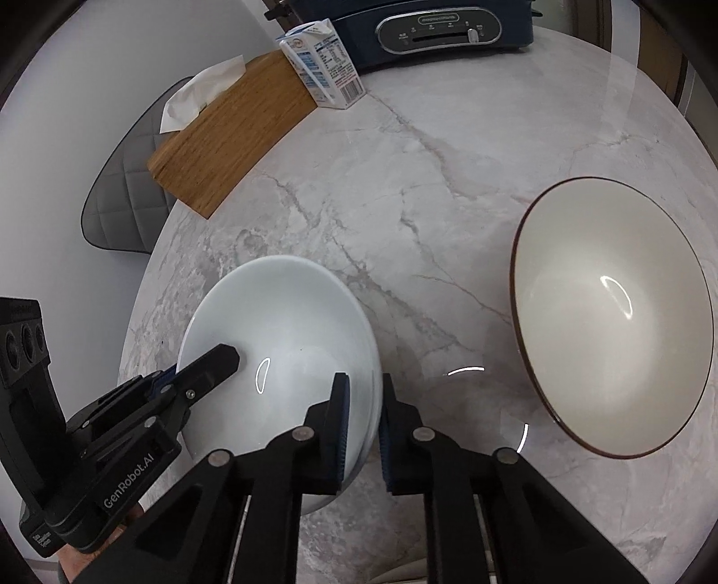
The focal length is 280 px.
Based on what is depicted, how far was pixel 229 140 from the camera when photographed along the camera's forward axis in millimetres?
236

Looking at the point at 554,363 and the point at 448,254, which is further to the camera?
the point at 448,254

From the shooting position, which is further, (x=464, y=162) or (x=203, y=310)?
(x=464, y=162)

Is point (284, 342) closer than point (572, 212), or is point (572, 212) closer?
point (572, 212)

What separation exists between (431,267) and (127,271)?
849 millimetres

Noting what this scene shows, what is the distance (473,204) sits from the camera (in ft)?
0.538

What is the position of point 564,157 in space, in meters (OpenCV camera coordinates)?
(0.162, -0.121, 0.146)

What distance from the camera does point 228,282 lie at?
0.463 ft

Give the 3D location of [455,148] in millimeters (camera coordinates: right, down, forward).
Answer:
(77, -130, 182)

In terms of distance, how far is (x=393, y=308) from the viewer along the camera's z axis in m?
0.163

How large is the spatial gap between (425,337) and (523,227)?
0.272ft

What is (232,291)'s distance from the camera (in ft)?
0.472

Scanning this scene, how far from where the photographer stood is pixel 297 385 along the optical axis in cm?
15.5

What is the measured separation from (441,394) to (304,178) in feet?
0.701

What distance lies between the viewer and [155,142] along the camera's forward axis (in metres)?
0.418

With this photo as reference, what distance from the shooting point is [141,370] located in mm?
251

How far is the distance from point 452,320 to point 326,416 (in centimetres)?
9.2

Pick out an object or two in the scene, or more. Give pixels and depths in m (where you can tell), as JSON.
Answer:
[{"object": "white bowl", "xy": [278, 323], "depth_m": 0.155}, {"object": "cream bowl", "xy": [610, 315]}]
